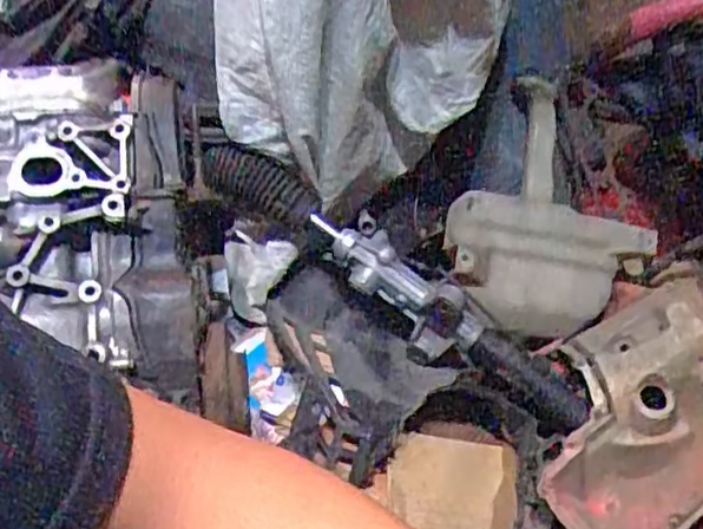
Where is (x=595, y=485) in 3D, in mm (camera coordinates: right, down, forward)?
(301, 274, 927)

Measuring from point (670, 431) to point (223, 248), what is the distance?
25.88 inches

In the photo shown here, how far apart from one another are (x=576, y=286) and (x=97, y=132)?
0.678 meters

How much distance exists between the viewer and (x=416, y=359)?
3.389 ft

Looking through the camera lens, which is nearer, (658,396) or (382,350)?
(658,396)

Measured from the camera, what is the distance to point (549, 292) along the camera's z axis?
42.59 inches

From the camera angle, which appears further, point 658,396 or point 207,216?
point 207,216

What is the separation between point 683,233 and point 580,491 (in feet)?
1.467

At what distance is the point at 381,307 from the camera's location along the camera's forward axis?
102.7 centimetres

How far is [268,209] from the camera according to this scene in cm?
105.2

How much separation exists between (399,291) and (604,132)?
14.56 inches

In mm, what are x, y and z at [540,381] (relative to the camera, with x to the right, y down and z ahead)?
(251, 156, 994)

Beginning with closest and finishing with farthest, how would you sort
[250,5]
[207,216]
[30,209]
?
[30,209] → [250,5] → [207,216]

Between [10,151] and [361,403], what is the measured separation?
0.521 m

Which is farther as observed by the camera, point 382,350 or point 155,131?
point 382,350

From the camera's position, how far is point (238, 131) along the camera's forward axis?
38.57 inches

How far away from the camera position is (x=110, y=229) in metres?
0.761

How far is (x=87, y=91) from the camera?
80.3 centimetres

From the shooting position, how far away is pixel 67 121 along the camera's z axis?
2.556ft

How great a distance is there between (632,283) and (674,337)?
9.62 inches

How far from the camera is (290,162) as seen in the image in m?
0.979

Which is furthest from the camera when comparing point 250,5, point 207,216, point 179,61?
point 207,216

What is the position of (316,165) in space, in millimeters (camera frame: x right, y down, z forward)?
(-45, -128, 974)
